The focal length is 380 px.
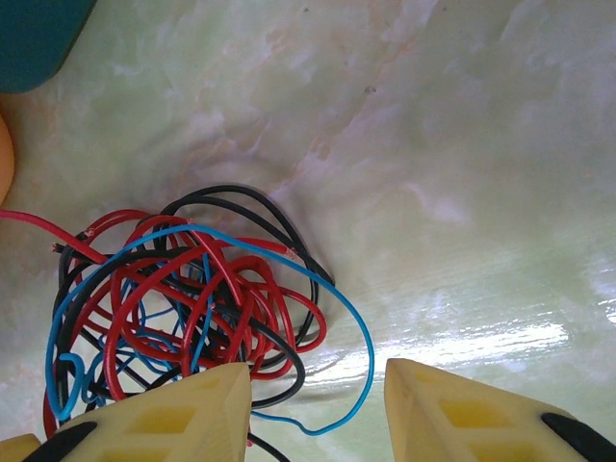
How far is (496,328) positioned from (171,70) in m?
0.187

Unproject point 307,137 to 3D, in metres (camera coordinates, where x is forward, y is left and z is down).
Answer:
(0.162, 0.001, -0.041)

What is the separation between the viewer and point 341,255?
0.552 feet

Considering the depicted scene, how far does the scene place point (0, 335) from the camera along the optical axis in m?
0.297

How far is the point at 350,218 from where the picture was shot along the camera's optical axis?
16.3 cm

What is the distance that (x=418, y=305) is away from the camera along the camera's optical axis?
6.27 inches

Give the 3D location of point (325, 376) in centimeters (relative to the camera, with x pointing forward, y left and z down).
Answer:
(18.5, -0.8, 7.2)

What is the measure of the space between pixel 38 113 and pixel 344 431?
254 millimetres

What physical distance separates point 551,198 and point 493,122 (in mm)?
34

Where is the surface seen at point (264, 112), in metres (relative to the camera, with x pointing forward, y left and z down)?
(0.168, 0.021, -0.054)

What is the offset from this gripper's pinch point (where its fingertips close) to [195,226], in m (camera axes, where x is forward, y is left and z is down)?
(0.053, 0.047, -0.038)

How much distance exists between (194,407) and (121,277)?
82mm

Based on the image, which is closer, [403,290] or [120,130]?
[403,290]

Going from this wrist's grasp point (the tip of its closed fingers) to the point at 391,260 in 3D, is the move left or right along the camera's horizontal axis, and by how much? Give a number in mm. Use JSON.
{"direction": "right", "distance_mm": 33}

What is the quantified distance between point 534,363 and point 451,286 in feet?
0.141

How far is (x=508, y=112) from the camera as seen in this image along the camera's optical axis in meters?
0.131

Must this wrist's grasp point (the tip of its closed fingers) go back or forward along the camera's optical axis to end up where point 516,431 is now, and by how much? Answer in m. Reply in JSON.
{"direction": "back", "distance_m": 0.034}

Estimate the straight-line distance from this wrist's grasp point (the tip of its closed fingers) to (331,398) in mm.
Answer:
105

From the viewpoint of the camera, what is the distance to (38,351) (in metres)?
0.281

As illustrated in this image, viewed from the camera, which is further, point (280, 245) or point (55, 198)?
point (55, 198)

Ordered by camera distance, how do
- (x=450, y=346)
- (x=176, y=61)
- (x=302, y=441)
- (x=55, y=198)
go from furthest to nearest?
(x=55, y=198)
(x=302, y=441)
(x=176, y=61)
(x=450, y=346)

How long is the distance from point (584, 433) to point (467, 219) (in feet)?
0.312

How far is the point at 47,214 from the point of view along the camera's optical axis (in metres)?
0.243

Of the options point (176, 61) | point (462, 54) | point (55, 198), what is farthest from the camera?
point (55, 198)

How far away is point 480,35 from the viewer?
0.130m

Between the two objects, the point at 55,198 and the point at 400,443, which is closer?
the point at 400,443

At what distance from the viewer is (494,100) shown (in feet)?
0.434
